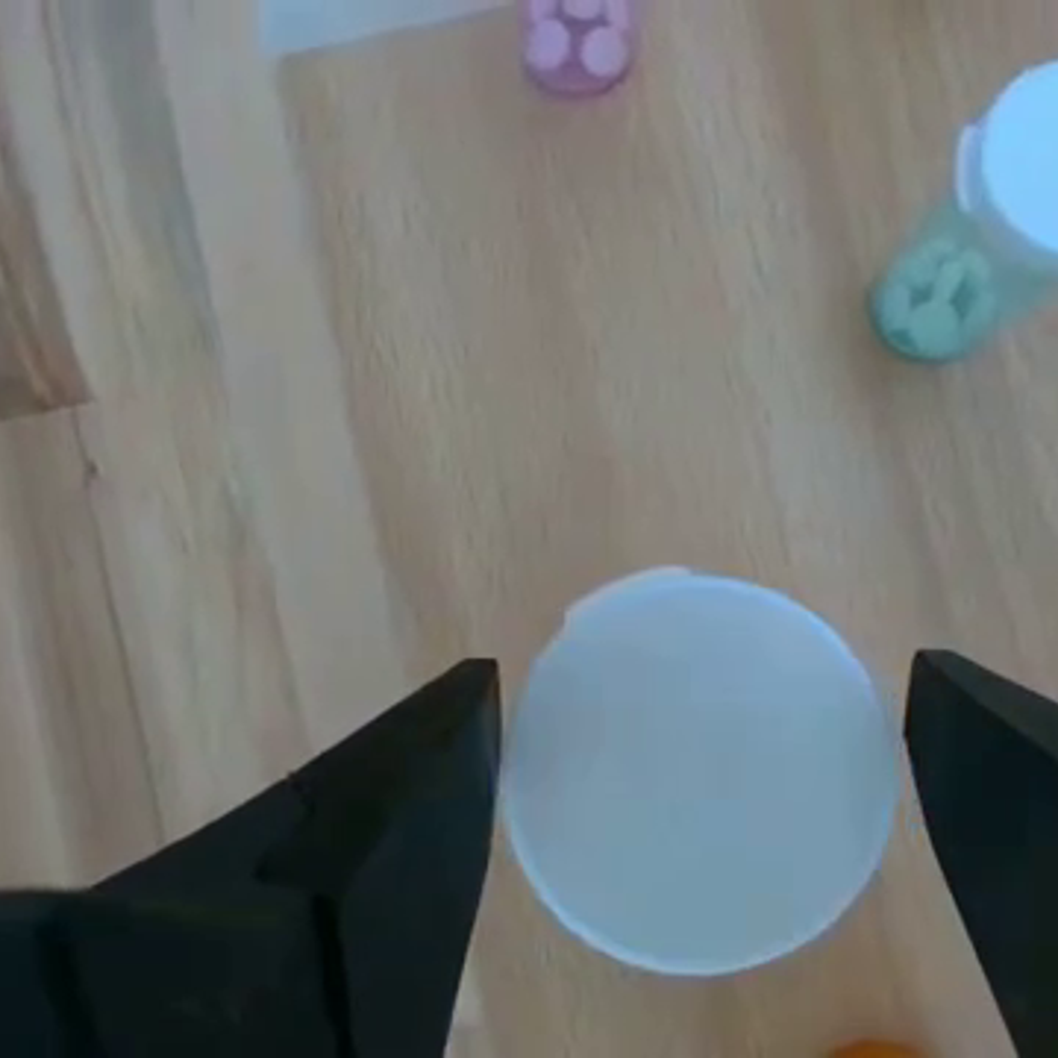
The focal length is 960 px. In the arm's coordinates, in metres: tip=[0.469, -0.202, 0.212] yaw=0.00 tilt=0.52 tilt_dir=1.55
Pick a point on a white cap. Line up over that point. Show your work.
White cap: at (695, 771)
Where the gripper would land: (710, 698)
Error right in the image ≈ -0.003 m
Error up in the image ≈ -0.007 m
Image right, in the arm's axes = (cos(yaw), sin(yaw)) = (cos(0.00), sin(0.00)) = (1.000, 0.000)
Image up, in the arm's axes = (-sin(yaw), cos(yaw)) = (0.000, 1.000)
Move = error right * image right + error up * image up = -0.003 * (1.000, 0.000) + (-0.007) * (0.000, 1.000) = (-0.003, -0.007) m
Target = tip + move = (0.469, -0.202) + (-0.003, -0.007) = (0.466, -0.209) m
Length of the move = sqrt((-0.003)^2 + (-0.007)^2) = 0.008 m
Already lined up (within 0.02 m)? 0.008 < 0.02, so yes
